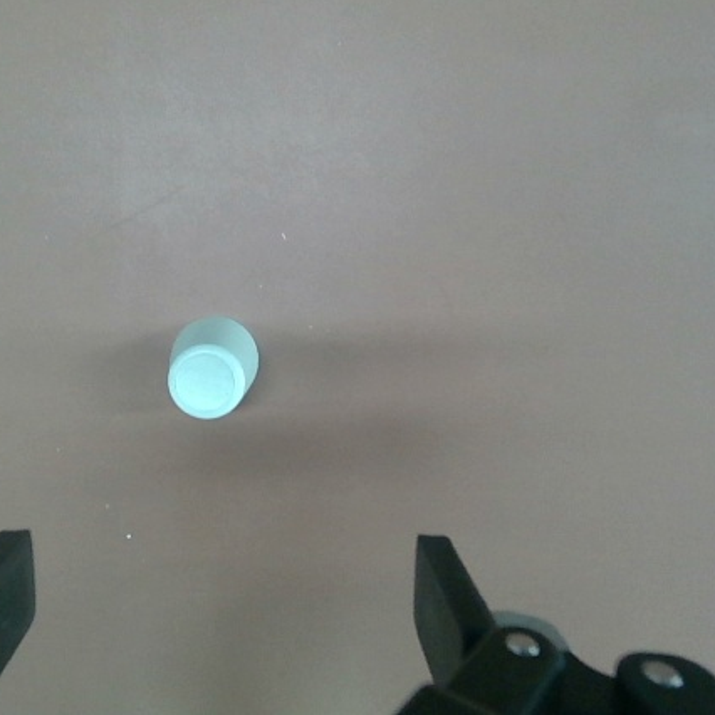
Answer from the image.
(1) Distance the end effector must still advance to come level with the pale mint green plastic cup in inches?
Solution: 12.3
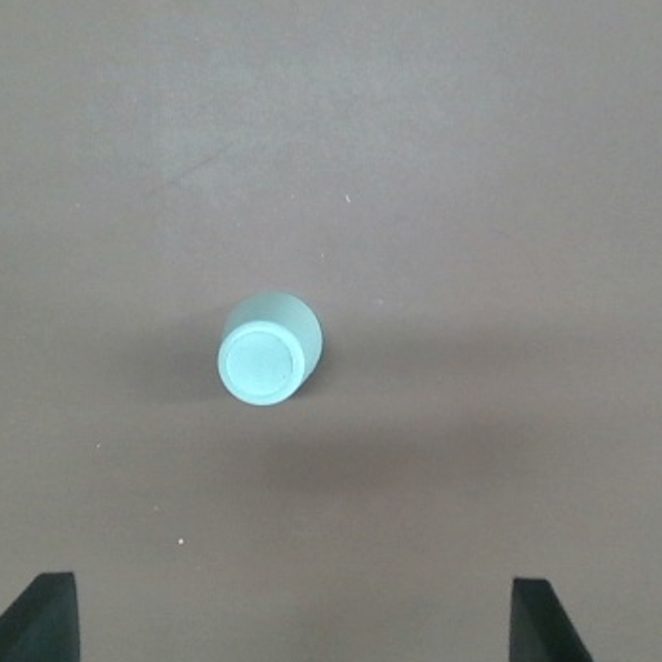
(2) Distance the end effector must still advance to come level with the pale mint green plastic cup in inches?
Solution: 12.4
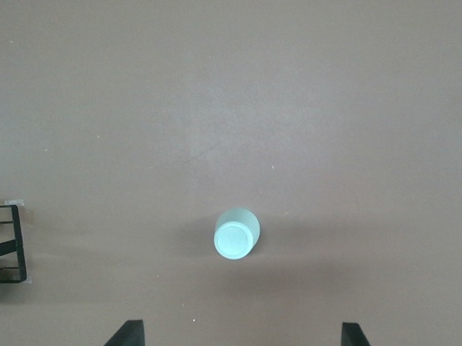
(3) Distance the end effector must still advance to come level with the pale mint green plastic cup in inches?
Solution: 12.5
